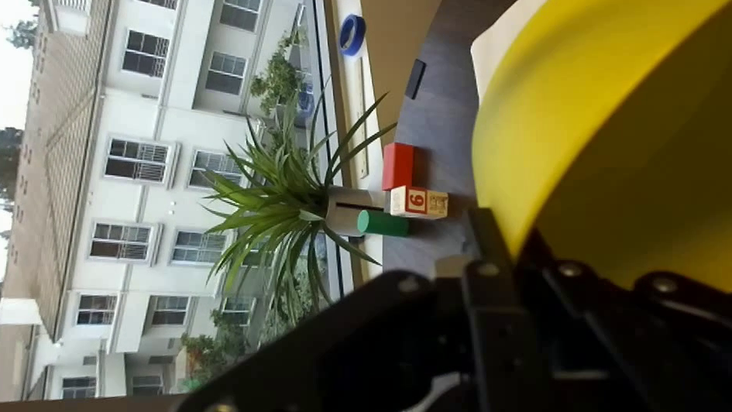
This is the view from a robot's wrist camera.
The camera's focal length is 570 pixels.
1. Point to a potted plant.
[283, 208]
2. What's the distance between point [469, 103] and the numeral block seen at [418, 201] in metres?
0.127 metres.
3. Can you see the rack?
No.
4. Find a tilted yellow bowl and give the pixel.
[666, 116]
